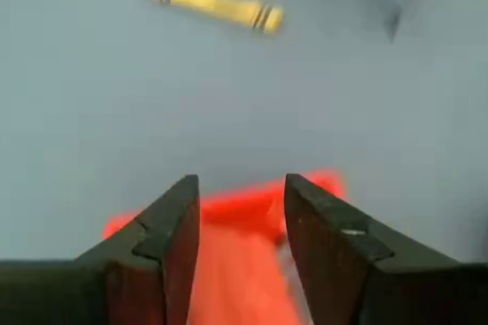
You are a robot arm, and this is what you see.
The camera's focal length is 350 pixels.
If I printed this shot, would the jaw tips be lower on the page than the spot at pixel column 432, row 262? no
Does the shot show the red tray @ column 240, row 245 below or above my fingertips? below
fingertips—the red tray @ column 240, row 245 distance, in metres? 0.11
